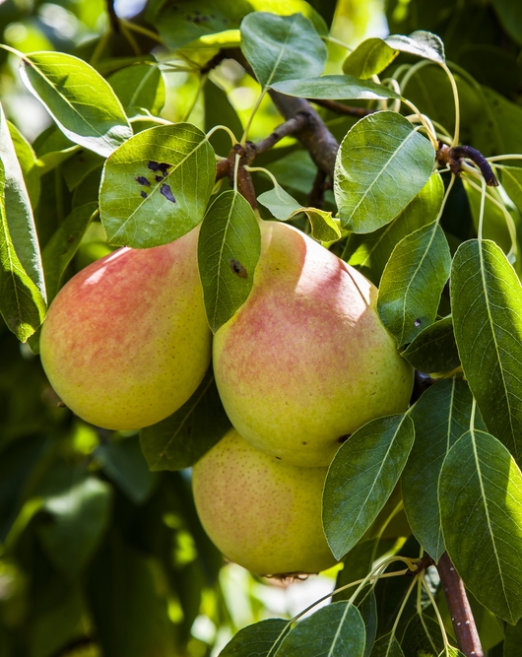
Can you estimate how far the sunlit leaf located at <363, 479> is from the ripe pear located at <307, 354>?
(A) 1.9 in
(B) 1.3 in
(A)
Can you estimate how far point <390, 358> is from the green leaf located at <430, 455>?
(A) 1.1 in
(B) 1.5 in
(B)
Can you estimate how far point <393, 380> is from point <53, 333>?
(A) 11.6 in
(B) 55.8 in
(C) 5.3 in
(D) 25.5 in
(C)
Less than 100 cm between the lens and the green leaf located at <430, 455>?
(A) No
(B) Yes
(B)
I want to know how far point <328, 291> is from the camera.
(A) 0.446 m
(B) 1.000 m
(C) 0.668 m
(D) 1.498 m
(A)
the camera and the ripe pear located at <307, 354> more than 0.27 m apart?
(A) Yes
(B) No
(A)
